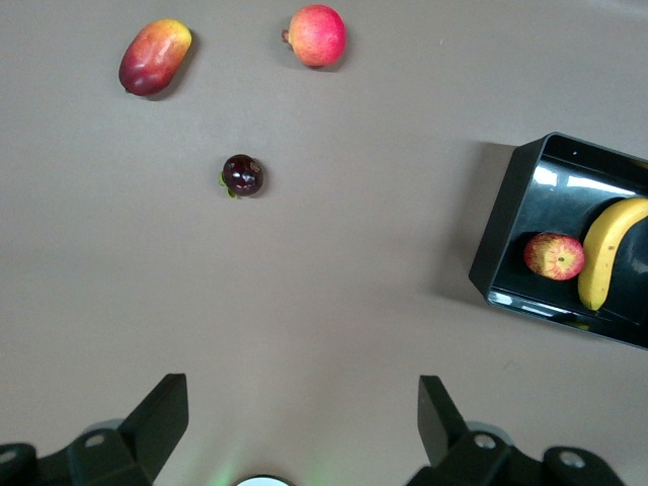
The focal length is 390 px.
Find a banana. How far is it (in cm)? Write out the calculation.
Location: (608, 249)
Edges: (580, 298), (630, 198)
Size in the image = sqrt((630 - 580)^2 + (298 - 198)^2) = 112 px
Actual size: about 16.8 cm
Distance from the camera = focal length * actual size / size in the image = 390 * 16.8 / 112 = 58.5 cm
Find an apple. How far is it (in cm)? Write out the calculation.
Location: (553, 255)
Edges: (547, 278), (561, 234)
Size in the image = sqrt((561 - 547)^2 + (278 - 234)^2) = 46 px
Actual size: about 6.7 cm
Distance from the camera = focal length * actual size / size in the image = 390 * 6.7 / 46 = 56.8 cm
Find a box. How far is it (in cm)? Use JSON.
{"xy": [506, 224], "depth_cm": 55.0}
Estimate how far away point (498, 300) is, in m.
0.637
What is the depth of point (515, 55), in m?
0.576
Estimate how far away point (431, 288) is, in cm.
64.1
